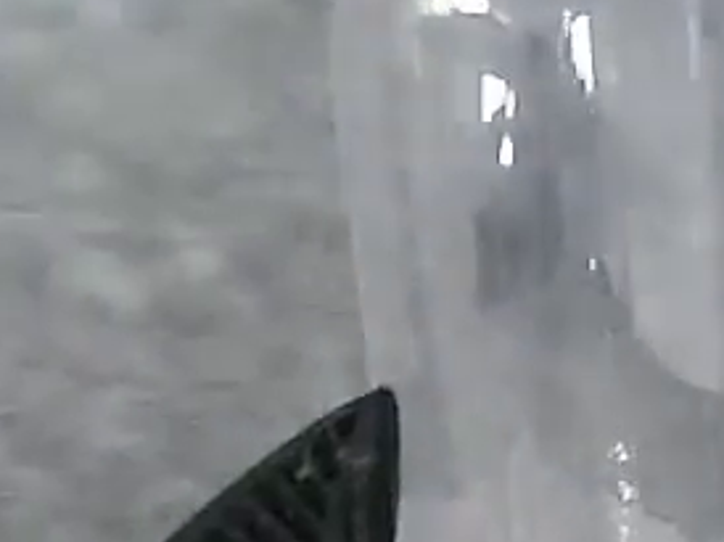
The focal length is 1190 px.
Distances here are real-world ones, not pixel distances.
The distance of pixel (x=344, y=397) from pixel (x=590, y=218) is about 0.04 m.
Pixel (x=416, y=392) lies at roughly 0.14 m from the camera.
The camera depth at pixel (x=590, y=218) is 0.13 m.
Straight-line distance, pixel (x=40, y=434) to pixel (x=545, y=239): 0.07 m.
